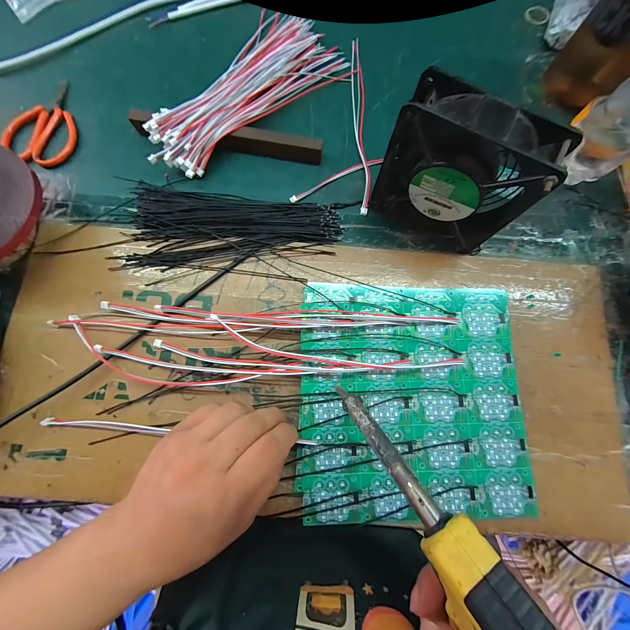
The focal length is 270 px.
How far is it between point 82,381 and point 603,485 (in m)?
0.493

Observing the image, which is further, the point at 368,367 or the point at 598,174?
the point at 598,174

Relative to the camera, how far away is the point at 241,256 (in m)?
0.279

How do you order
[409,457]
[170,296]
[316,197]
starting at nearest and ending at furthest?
[409,457] → [170,296] → [316,197]

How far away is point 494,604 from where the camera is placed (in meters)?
0.118

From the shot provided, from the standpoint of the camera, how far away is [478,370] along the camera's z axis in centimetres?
24.8

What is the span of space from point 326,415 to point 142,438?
0.170 metres

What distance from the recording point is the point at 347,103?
0.327 metres

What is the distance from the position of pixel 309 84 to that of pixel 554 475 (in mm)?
495

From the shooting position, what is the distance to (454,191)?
0.732 ft

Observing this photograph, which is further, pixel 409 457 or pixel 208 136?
pixel 208 136

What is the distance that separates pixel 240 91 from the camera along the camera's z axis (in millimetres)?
312

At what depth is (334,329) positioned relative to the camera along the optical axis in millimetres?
253

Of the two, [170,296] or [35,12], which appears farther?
[35,12]

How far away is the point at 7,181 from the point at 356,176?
1.110 feet

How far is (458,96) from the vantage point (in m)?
0.192

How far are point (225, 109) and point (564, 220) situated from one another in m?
0.401

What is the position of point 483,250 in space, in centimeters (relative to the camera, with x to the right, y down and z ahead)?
(18.2, -7.0, 28.8)

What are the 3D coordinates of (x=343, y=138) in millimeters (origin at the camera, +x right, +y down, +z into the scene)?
(34, -209, 316)

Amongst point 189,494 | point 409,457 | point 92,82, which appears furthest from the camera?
point 92,82

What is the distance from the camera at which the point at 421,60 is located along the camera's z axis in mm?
341

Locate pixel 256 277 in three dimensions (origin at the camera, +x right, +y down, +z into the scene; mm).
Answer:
(-60, -39, 276)

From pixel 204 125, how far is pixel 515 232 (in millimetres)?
361
